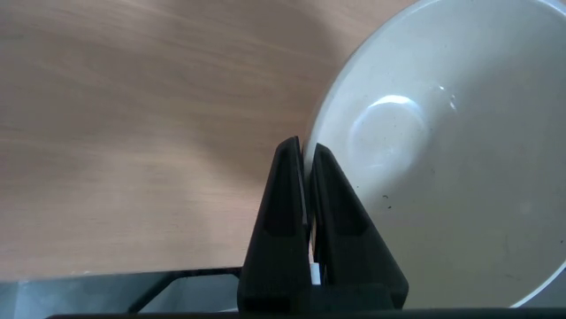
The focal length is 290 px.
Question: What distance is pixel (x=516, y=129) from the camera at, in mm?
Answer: In camera coordinates, pixel (x=516, y=129) has a depth of 148 mm.

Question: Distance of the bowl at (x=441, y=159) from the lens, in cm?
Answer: From where the picture was taken, the bowl at (x=441, y=159) is about 16.8 cm away.

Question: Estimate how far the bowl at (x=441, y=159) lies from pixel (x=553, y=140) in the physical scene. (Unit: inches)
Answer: The Euclidean distance from pixel (x=553, y=140) to the bowl at (x=441, y=159) measures 1.9 in.

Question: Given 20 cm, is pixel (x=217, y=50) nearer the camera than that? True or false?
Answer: True

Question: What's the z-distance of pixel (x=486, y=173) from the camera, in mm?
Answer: Pixel (x=486, y=173) sits 158 mm from the camera.

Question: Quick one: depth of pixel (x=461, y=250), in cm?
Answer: Pixel (x=461, y=250) appears at a camera distance of 15.4 cm.

